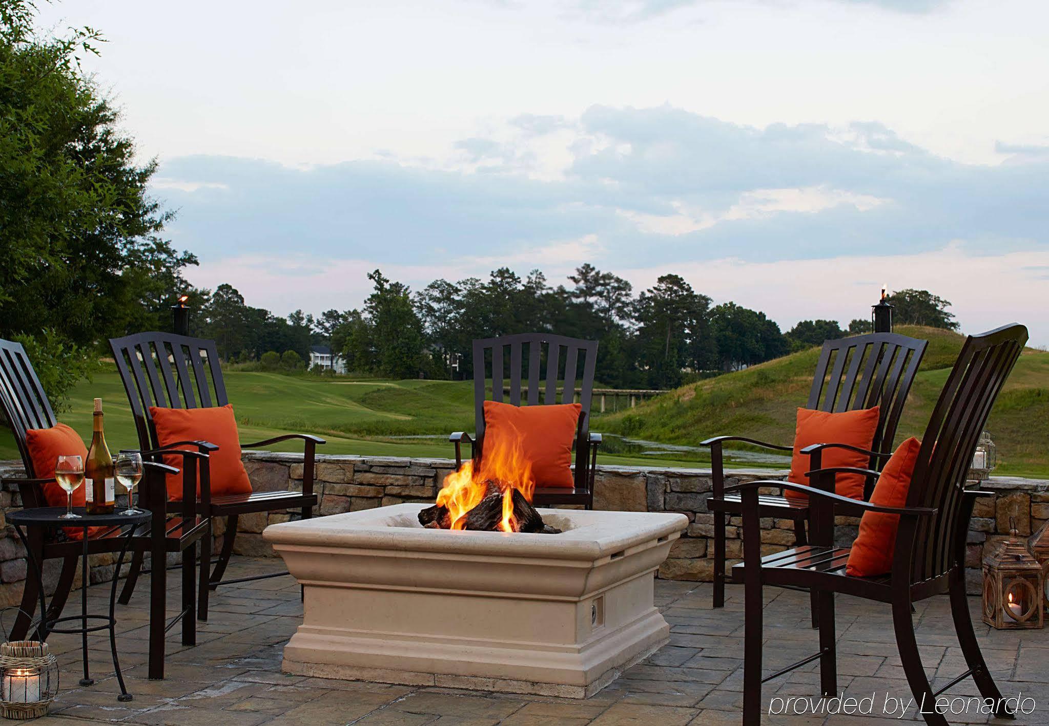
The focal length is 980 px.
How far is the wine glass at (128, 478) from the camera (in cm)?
281.4
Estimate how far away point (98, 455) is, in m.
2.848
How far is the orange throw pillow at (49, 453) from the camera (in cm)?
318.6
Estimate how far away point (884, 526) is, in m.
2.350
